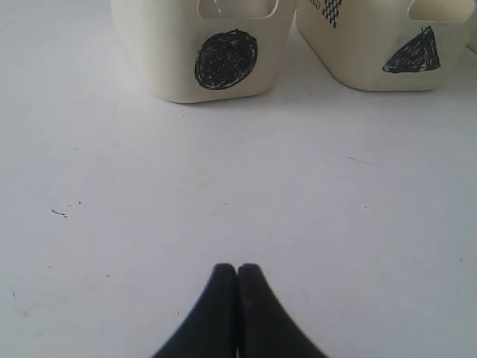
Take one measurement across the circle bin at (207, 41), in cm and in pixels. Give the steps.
Real span ≈ 18.4 cm
Edge pixels: (127, 51), (283, 51)
Apparent span = 283 - 127 = 156 px
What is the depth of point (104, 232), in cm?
32.1
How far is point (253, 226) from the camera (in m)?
0.347
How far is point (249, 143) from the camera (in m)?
0.438
